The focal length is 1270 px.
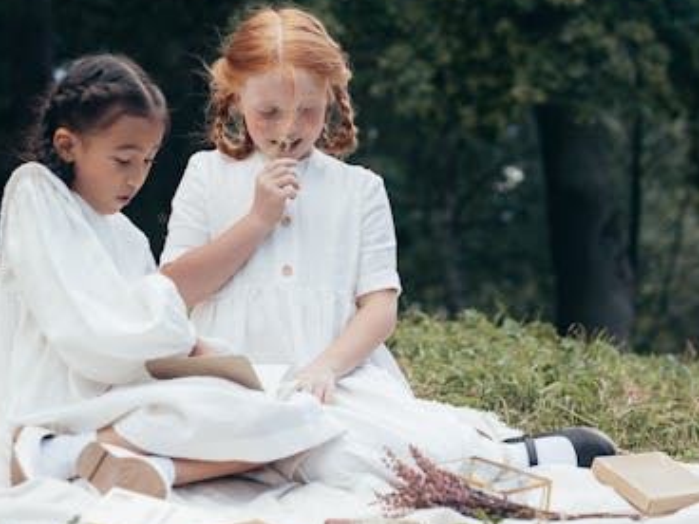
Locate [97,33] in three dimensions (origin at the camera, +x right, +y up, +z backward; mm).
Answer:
(-3594, 3270, -18127)

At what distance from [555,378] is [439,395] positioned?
0.56 metres

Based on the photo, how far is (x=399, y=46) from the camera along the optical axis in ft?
38.4

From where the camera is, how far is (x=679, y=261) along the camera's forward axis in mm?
29014

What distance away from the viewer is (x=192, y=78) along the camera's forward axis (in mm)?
19149

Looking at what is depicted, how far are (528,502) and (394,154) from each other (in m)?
20.1

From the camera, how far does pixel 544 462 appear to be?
4154mm

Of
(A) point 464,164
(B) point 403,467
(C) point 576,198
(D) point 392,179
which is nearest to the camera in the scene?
(B) point 403,467

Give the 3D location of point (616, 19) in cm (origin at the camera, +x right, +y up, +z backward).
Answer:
(242, 219, -1143)

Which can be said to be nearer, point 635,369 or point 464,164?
point 635,369

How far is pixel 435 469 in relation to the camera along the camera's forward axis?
3690 millimetres

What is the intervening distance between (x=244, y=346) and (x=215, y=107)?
878 millimetres

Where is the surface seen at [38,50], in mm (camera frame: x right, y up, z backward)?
(-3721, 2539, -15230)

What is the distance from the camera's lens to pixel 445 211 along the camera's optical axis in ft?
75.8

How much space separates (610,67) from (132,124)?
8315 millimetres

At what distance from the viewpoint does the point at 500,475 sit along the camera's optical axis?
13.0ft

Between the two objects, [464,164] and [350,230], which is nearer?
[350,230]

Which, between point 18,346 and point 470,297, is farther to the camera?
point 470,297

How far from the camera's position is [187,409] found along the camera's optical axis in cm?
350

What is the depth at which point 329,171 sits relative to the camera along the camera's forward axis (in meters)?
4.37

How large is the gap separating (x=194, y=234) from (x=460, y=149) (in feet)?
67.3

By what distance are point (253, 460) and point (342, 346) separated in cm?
62

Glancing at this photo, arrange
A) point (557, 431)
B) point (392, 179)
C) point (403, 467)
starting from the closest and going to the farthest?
point (403, 467)
point (557, 431)
point (392, 179)
